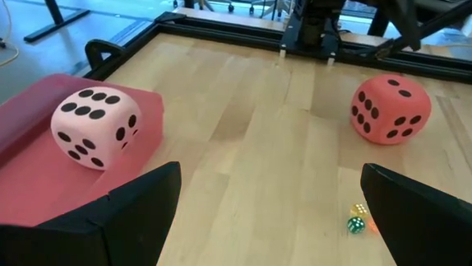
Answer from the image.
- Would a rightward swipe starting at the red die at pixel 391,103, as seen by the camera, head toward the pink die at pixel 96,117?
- no
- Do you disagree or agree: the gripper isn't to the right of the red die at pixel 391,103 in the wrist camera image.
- agree
